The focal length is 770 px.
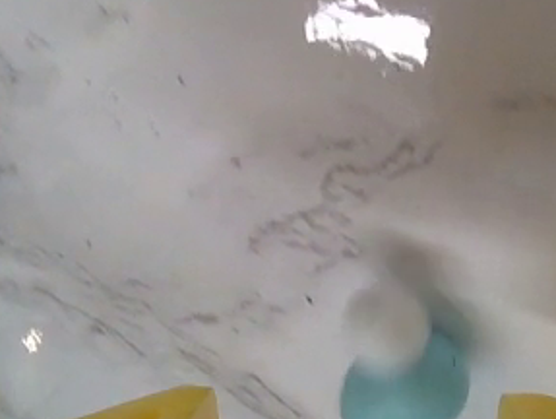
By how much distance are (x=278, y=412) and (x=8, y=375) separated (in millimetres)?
94

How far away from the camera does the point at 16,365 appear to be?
0.687ft

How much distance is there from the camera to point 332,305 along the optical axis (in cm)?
12.7

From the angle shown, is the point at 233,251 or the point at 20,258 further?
the point at 20,258

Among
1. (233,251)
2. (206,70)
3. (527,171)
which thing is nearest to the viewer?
(527,171)

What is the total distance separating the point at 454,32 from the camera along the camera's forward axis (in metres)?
0.087

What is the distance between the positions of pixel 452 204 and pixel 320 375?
5.1 cm

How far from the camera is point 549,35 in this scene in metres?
0.080

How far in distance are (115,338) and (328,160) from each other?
0.083 meters

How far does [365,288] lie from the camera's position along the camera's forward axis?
120mm

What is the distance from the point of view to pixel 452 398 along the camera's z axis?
114 millimetres

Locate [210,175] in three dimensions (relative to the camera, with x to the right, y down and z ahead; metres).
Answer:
(-0.011, -0.006, 0.125)

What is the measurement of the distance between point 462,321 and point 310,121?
0.037m

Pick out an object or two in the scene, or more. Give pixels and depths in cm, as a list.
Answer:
- loose earbud (403, 396): 11.4 cm

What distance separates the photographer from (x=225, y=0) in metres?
0.103

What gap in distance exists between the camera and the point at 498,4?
82 millimetres

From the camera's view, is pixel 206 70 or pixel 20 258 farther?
pixel 20 258

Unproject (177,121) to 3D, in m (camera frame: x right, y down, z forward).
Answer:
(-0.016, -0.014, 0.122)
